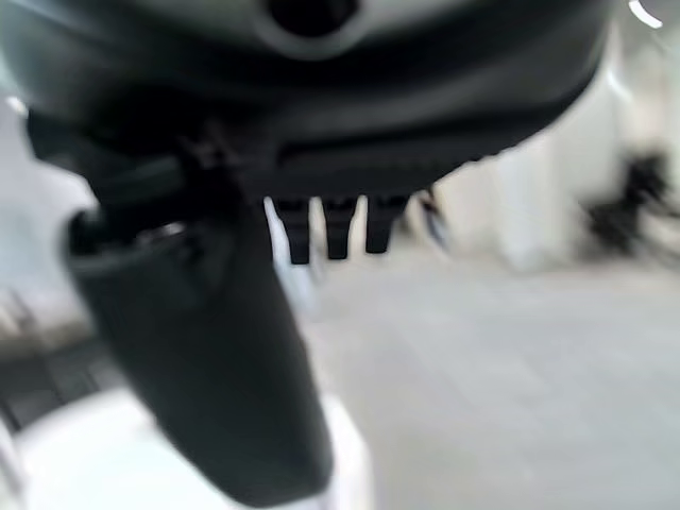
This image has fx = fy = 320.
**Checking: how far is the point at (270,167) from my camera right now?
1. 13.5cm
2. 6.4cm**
2

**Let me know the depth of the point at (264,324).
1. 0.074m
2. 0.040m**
1

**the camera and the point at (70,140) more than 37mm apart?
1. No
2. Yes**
2

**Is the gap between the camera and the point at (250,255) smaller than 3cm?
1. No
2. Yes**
1

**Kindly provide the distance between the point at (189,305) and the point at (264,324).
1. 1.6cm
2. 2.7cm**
1

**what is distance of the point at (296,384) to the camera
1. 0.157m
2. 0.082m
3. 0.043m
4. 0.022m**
2

